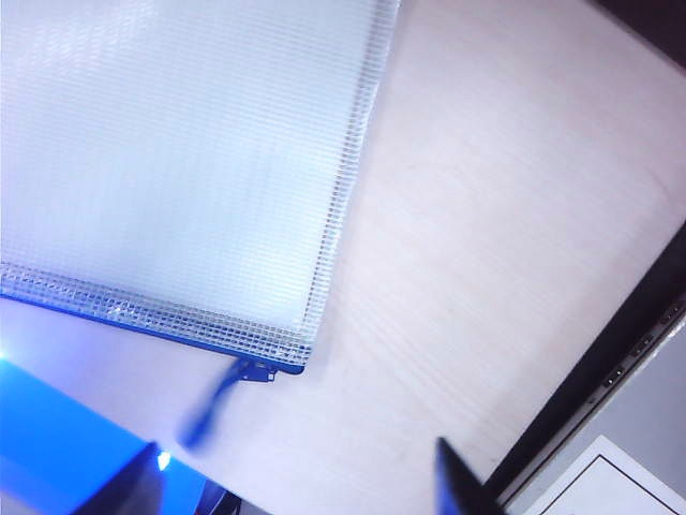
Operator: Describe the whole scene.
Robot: A clear mesh pouch with a blue zipper and pull tab lies on a light wood surface at the upper left. Dark gripper tips show along the bottom edge, next to a bright blue area at the lower left. At the lower right there is a grey surface with a white, black-outlined panel on it.
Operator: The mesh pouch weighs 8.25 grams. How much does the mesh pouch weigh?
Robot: The mesh pouch weighs 8.25 grams.
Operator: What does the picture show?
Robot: A translucent mesh zip pouch with a blue zipper lies on a pale wooden surface.
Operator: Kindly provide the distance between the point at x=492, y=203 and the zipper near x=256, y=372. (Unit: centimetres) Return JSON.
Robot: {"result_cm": 15}
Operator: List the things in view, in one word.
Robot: Pouch
